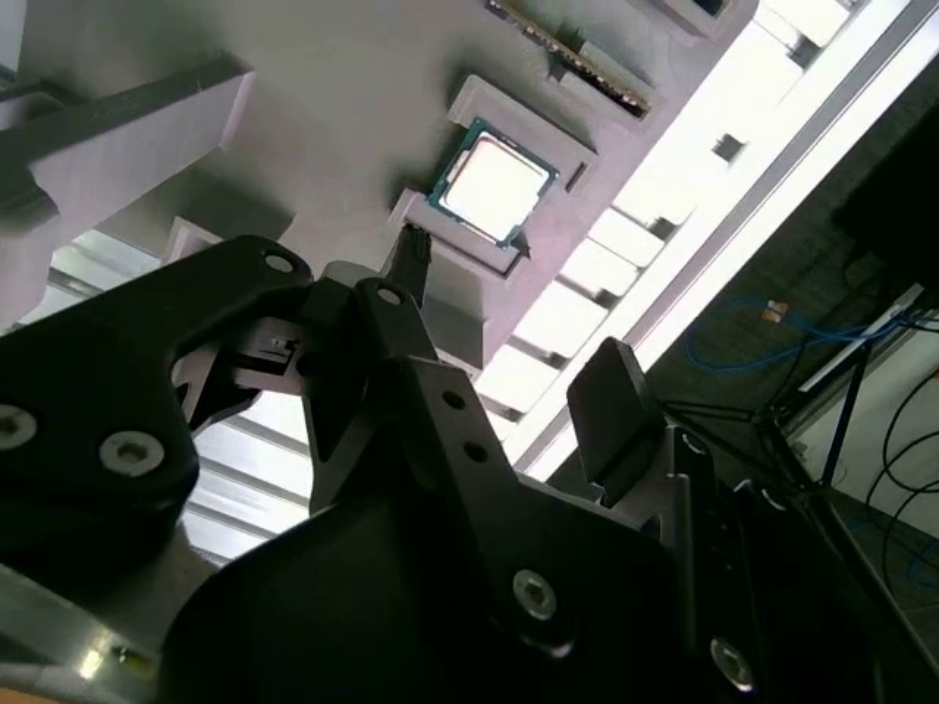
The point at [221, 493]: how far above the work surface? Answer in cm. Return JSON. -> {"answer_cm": 0.0}
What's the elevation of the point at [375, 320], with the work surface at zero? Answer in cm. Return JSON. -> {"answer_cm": 14.1}
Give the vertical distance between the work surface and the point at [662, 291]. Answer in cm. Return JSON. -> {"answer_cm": 0.0}
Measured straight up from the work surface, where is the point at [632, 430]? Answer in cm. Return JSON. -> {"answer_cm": 13.6}
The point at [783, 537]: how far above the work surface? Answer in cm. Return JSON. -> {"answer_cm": 16.7}
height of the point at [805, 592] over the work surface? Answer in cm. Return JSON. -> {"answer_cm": 17.7}
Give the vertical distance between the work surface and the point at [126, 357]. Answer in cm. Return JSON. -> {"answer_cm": 17.0}
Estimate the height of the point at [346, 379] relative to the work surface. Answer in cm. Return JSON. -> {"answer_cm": 14.3}
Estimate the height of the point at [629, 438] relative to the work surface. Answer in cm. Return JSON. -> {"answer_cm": 13.7}
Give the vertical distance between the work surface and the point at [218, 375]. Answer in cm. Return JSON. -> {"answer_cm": 15.1}
